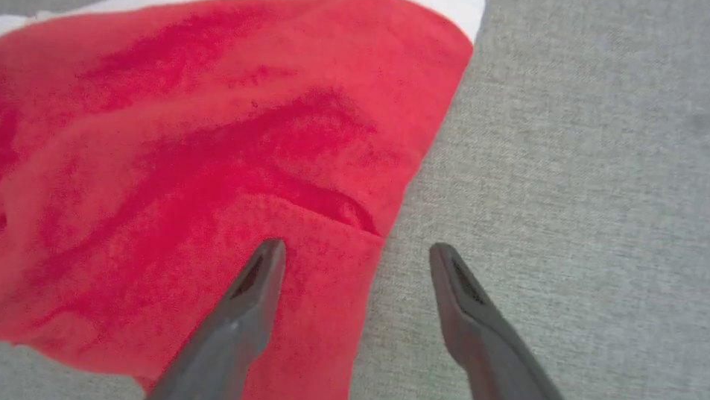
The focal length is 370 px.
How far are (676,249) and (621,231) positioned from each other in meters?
0.021

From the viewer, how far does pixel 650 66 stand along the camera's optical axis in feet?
0.467

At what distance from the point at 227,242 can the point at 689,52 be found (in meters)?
0.185

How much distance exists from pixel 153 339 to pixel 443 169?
4.59 inches

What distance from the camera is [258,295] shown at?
86mm

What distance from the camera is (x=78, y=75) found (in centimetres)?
13.3

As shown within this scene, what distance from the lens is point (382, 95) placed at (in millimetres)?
126

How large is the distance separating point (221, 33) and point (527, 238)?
135mm

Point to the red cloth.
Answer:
[184, 151]

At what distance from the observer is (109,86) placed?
13.5 cm

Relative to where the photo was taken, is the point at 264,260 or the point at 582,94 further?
the point at 582,94

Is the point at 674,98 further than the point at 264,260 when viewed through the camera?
Yes

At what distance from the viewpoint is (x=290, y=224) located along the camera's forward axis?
0.400 ft

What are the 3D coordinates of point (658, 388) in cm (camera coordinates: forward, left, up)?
(13.0, -10.9, -6.7)

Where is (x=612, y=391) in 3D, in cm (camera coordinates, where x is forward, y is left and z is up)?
(13.0, -9.3, -6.9)

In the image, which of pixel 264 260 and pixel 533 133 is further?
pixel 533 133

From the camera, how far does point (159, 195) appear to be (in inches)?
5.00

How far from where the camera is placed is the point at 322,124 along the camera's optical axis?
0.416 feet
